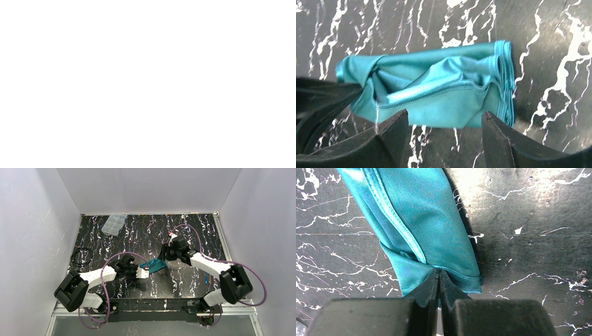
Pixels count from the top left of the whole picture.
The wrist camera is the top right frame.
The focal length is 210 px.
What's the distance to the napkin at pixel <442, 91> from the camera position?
approximately 214 mm
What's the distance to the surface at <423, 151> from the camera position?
approximately 271 mm
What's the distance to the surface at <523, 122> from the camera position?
approximately 202 mm
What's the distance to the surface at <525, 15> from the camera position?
approximately 191 mm
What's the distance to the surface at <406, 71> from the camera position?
approximately 259 mm
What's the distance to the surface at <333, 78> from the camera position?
approximately 346 mm
